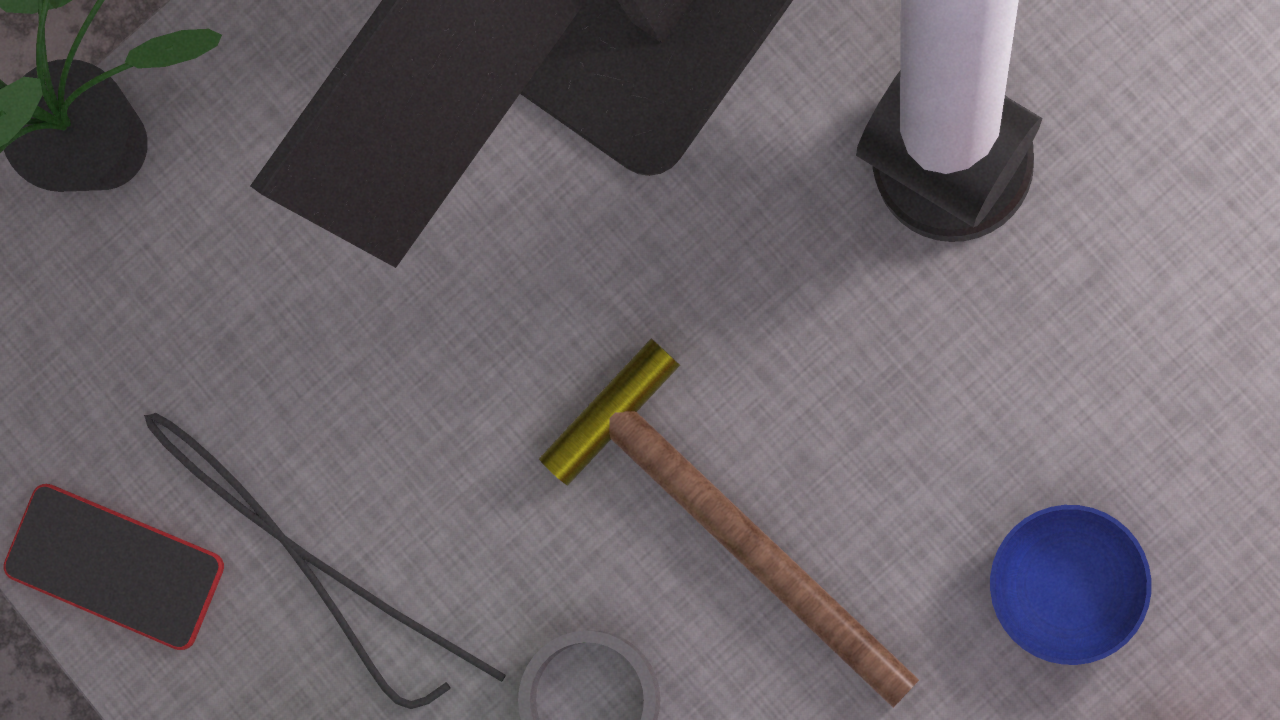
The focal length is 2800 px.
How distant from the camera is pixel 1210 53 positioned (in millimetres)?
1849

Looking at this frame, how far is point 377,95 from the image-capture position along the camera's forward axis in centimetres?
152.9

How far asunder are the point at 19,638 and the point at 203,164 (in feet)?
2.894

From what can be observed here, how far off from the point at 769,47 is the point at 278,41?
1.119 feet

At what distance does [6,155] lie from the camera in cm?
187.5

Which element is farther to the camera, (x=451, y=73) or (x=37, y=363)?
(x=37, y=363)

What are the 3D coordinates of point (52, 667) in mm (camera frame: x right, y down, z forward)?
(-558, 292, 2663)

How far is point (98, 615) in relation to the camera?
191.2 centimetres

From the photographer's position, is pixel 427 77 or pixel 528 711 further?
pixel 528 711

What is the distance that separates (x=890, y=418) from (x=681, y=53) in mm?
283

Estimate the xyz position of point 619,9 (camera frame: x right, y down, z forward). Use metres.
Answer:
(-0.014, -0.237, 1.897)

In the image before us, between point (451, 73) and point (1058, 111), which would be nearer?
point (451, 73)

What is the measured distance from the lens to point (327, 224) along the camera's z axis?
1594mm

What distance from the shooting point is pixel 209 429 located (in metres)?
1.921

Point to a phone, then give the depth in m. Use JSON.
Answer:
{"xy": [113, 566], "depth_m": 1.913}

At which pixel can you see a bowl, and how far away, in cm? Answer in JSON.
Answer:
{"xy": [1070, 584], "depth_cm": 182.6}

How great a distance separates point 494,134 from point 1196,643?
1.896 feet

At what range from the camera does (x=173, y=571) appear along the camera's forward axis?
1907 millimetres

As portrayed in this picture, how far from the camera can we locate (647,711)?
183.7 centimetres
